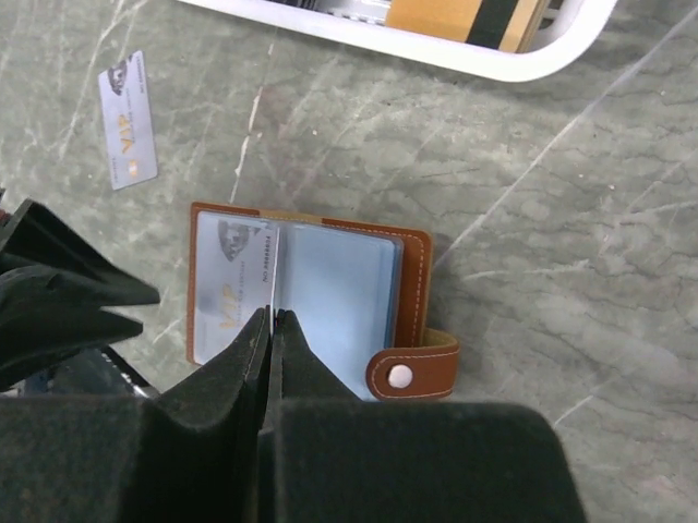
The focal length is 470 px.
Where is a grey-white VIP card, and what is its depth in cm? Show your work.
Position in the image: (122, 81)
Endpoints: (120, 62), (135, 183)
Apparent size = √((135 - 120)² + (183 - 62)²) = 122 px
Real size ≈ 8.5 cm
Distance = focal length · real size / apparent size = 470 · 8.5 / 122 = 32.7 cm
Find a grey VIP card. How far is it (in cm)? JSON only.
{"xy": [238, 240], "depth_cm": 26.2}
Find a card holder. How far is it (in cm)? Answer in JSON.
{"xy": [411, 371], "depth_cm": 17.7}
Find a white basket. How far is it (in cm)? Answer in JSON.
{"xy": [565, 38], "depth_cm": 13.5}
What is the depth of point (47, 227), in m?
0.224
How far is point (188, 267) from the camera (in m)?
0.305
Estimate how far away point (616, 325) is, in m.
0.168
